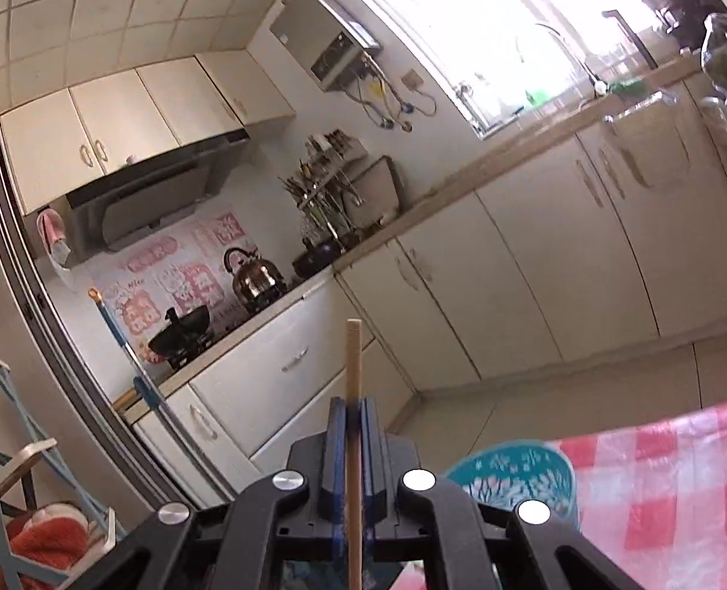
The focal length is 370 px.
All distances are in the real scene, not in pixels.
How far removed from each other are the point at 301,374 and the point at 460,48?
1.579 m

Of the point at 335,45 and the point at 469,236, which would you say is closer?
the point at 469,236

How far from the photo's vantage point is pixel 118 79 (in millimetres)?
1323

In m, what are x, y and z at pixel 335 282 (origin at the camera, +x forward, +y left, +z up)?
(1.603, 0.121, 0.055)

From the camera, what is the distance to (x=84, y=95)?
1.191 m

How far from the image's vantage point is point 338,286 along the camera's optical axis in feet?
5.271

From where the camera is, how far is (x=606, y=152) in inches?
29.71

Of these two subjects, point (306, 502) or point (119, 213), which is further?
point (119, 213)

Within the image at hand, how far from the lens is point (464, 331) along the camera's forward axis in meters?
1.356

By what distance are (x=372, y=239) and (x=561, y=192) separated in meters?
0.734

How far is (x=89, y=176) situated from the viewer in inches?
45.17

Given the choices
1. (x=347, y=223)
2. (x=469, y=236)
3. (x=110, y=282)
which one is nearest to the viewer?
(x=469, y=236)

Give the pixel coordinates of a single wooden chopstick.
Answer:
(354, 362)

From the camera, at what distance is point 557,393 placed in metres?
1.130

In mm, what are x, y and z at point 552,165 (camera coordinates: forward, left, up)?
(874, -522, 367)

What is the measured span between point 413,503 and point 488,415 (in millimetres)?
1363

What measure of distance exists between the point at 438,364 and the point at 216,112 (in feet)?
5.444

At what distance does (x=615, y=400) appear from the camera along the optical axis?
0.899 m
